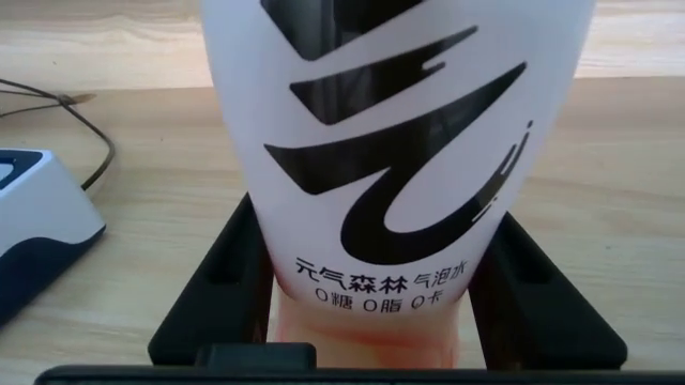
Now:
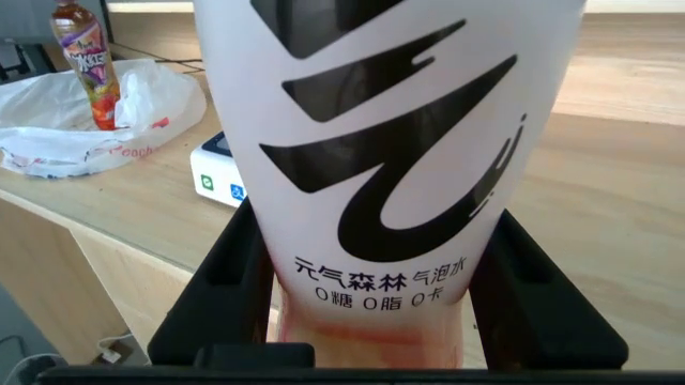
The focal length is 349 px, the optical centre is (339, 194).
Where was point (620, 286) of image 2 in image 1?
[658, 364]
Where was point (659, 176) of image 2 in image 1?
[605, 146]
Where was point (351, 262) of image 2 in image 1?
moved
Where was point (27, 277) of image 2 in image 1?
out of view
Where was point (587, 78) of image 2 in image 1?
hidden
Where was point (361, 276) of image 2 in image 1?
moved
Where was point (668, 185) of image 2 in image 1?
[620, 156]
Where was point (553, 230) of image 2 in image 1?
hidden
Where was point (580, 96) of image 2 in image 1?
hidden
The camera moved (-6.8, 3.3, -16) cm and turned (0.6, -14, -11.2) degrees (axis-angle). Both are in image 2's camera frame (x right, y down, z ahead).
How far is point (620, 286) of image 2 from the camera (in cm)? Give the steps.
Match in image 1: (658, 364)
Lens distortion: small
Corrected for the turn = (658, 364) rotated by (-0.6, 14, 11.2) degrees = (807, 511)
Shift in y = 511 - 286 = 225 px
Pixels from centre = 511 - 194 = 317 px
Depth = (focal length * move down - pixels from centre * move ahead) / shift = (349 * 3.3 - 317 * (-16)) / 225 = (1151.7 - (-5072)) / 225 = 6223.7 / 225 = 27.7 cm
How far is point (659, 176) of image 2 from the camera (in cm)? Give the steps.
Match in image 1: (605, 146)
Lens distortion: small
Corrected for the turn = (605, 146) rotated by (-0.6, 14, 11.2) degrees = (780, 214)
Shift in x = 780 - 659 = 121 px
Pixels from centre = 780 - 339 = 441 px
Depth = (focal length * move right - pixels from centre * move ahead) / shift = (349 * (-6.8) - 441 * (-16)) / 121 = (-2373.2 - (-7056)) / 121 = 4682.8 / 121 = 38.7 cm
